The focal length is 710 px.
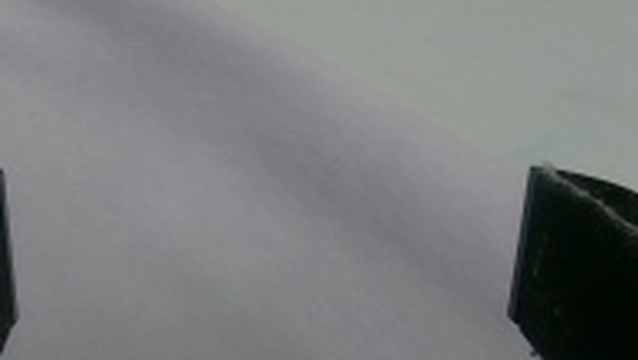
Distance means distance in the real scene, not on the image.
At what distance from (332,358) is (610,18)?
6.08 inches

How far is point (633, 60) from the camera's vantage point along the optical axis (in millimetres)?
236

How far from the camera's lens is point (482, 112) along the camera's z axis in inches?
8.50

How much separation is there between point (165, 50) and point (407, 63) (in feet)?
0.245

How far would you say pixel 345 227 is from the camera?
18.5 cm

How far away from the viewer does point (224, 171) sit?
0.192 m

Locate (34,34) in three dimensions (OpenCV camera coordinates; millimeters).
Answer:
(-92, -47, 218)

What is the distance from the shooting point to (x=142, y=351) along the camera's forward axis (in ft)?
0.514

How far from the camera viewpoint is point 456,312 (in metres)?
0.173

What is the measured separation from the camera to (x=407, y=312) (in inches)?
6.76

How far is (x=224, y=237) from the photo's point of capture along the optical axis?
0.179m

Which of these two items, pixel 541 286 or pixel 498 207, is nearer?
pixel 541 286

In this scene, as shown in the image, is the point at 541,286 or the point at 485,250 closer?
the point at 541,286

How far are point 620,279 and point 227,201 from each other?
0.113 meters

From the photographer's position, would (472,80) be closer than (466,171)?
No

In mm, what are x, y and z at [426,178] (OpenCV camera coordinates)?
(28, 0, 198)

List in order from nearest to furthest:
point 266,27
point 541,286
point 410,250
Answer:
point 541,286 < point 410,250 < point 266,27

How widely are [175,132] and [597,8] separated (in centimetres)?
14.6

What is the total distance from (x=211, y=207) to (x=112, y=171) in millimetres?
29

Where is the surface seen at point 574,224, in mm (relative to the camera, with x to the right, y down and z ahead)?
(32, 6, 97)

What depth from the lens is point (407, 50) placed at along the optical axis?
23.0cm

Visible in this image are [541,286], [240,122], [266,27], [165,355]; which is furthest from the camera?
[266,27]

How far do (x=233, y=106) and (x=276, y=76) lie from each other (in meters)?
0.018
